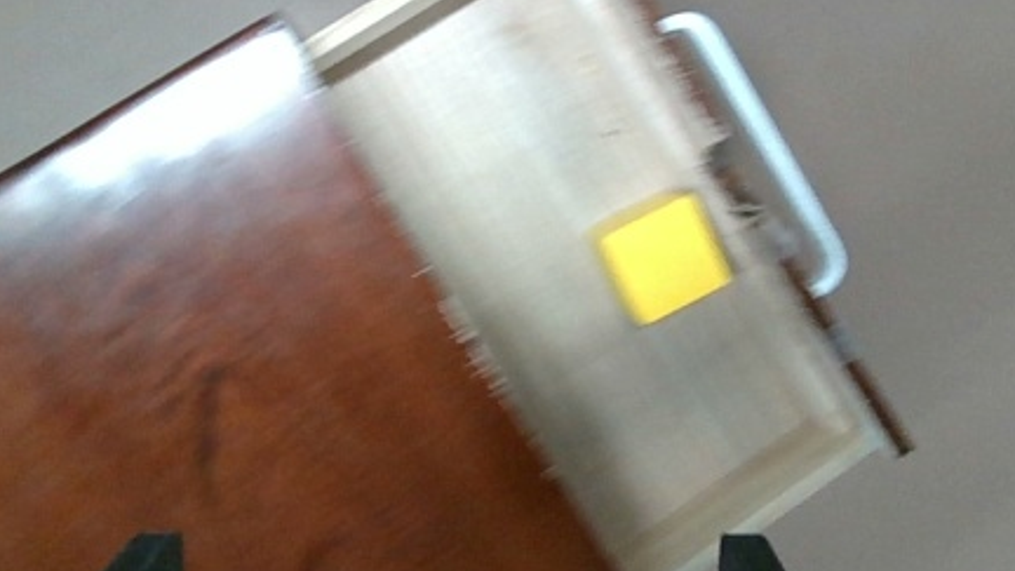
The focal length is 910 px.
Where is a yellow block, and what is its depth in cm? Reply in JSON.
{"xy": [661, 254], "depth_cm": 45.7}
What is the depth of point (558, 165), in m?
0.486
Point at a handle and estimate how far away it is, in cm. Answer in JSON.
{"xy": [694, 27], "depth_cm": 46.5}
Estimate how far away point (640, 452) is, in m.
0.500
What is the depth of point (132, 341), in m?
0.380
